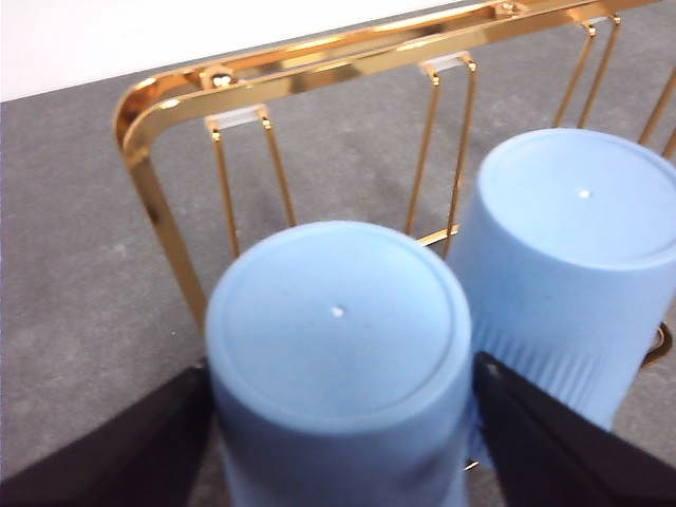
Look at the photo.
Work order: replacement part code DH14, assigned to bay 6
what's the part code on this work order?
DH14

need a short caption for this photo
Blue cups by a gold rack

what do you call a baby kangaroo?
A joey

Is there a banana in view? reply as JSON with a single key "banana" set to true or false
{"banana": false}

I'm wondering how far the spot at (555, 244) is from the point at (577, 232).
About 0.007 m

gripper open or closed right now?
Open

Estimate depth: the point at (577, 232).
About 0.116 m

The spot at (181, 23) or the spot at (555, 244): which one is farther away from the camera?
The spot at (181, 23)

